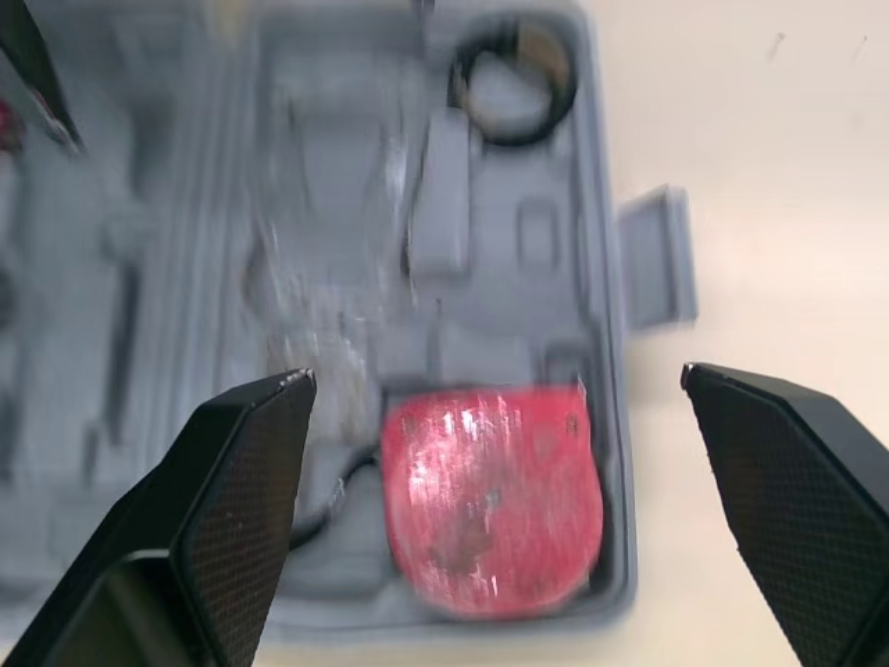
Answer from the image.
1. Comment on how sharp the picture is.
The picture is blurry, with the case and its contents looking smeared and out of focus.
2. Can you tell how far the red tape measure @ (493, 492) is from the camera?
14.7 centimetres
3. What's the red tape measure @ (493, 492)'s width?
5.9 centimetres
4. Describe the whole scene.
An open grey plastic case with moulded compartments lies on a pale surface. It holds a rounded red object near the bottom and a dark ring-shaped item near the top, along with some other blurry items. Two black gripper fingers reach in from the lower left and right.
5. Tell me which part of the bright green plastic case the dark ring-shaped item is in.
The case is actually grey, not bright green, and the dark ring is in its upper right corner.
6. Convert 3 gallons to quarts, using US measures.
3 US gallons is 12 quarts.
